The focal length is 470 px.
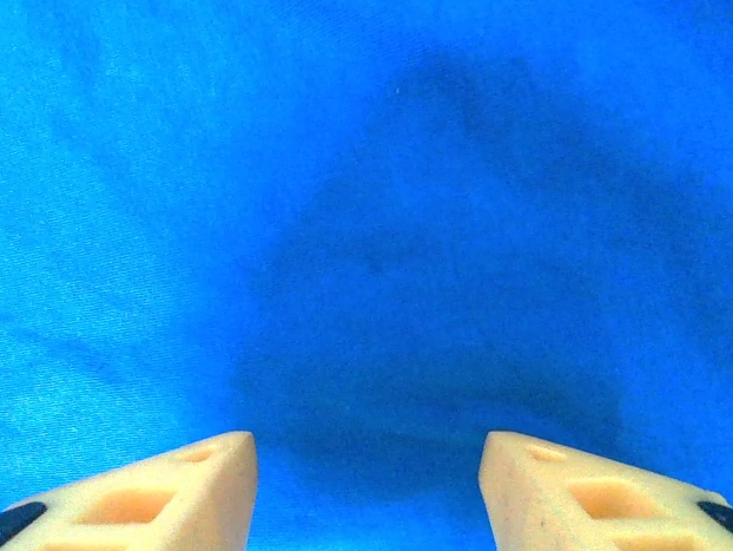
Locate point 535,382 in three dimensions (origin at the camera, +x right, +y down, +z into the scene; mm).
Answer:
(34, 22, 94)

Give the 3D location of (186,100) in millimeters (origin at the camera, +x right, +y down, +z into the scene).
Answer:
(-38, -37, 99)

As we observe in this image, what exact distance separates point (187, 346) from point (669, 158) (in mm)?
106

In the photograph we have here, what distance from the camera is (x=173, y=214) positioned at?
0.102 meters

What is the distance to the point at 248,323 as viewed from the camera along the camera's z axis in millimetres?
103

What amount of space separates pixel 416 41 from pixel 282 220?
1.77 inches

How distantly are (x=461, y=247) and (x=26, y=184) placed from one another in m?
0.101

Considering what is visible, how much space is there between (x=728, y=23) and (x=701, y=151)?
0.074ft

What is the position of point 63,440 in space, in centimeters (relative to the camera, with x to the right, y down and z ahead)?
(-7.6, 4.1, 11.5)

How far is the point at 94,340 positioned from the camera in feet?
0.358

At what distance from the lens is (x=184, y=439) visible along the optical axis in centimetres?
10.8

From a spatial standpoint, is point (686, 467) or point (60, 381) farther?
point (60, 381)

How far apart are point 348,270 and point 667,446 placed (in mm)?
72

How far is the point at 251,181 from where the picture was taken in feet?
0.324

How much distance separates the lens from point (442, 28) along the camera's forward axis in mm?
91

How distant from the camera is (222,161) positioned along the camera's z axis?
0.099 meters

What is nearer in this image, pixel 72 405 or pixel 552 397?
pixel 552 397

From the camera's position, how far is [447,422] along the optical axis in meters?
0.098

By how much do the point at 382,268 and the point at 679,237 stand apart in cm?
5.7

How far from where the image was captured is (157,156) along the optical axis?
0.332 feet
